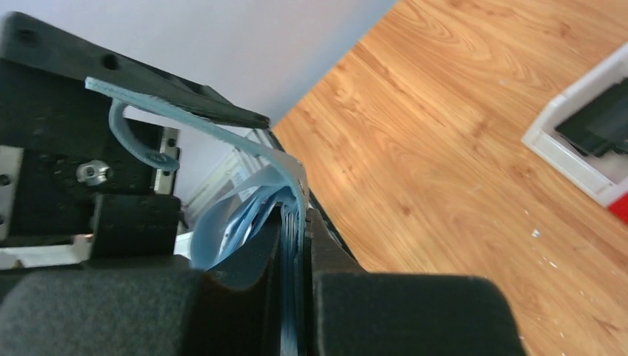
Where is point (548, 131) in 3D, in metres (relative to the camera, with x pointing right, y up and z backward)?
(0.311, 0.058, -0.413)

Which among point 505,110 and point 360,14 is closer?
point 505,110

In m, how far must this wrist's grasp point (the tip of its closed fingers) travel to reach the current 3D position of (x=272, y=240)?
0.047

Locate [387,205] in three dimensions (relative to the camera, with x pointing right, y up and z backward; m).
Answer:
(0.127, -0.048, -0.529)

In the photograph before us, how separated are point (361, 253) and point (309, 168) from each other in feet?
0.656

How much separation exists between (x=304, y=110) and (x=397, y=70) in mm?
209

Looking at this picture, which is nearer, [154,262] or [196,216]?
[154,262]

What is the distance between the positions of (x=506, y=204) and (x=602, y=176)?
0.107m

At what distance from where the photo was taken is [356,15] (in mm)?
662

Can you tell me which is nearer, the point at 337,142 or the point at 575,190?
the point at 575,190

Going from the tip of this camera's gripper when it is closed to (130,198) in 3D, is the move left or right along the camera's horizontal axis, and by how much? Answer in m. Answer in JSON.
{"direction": "left", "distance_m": 0.102}

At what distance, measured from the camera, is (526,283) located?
401mm

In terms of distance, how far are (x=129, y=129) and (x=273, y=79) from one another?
1.687 feet

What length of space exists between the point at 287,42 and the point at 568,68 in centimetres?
46.7

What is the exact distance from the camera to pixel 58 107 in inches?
6.27

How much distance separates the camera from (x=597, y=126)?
1.291ft

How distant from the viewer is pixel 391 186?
21.06 inches

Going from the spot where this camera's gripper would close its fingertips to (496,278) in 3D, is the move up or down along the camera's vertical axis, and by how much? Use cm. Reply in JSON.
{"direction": "down", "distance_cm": 11.6}

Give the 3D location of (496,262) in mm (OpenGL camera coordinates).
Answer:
(249, -116, -424)

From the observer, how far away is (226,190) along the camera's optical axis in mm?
742

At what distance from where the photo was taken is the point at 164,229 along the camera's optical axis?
20.7cm

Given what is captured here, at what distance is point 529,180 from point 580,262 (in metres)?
0.113

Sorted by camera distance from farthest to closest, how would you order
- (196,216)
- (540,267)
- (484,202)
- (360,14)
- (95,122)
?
(196,216)
(360,14)
(484,202)
(540,267)
(95,122)

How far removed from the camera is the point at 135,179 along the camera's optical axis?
7.85 inches

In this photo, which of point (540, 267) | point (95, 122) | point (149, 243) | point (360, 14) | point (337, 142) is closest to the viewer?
point (95, 122)

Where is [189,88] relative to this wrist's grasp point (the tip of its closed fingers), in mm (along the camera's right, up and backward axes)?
(-57, 65, -17)

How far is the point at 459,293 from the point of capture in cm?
3.2
